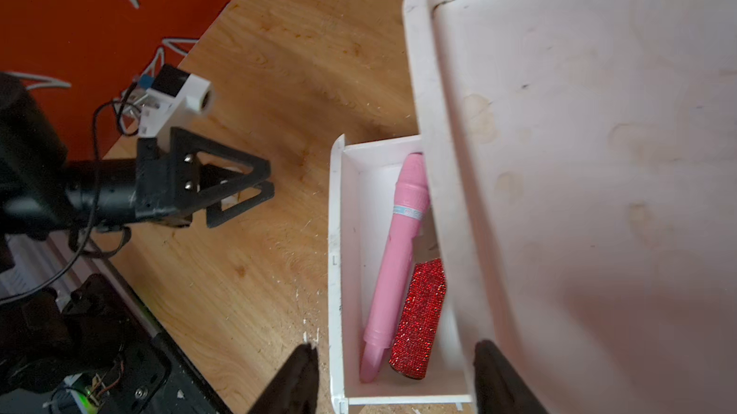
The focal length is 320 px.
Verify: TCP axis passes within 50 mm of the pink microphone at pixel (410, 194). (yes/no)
no
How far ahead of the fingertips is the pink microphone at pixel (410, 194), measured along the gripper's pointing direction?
About 25.1 cm, forward only.
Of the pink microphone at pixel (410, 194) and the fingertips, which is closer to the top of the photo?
The pink microphone at pixel (410, 194) is closer to the top edge than the fingertips.
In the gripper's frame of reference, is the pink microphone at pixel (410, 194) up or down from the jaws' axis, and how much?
You'd move 8.6 cm down.
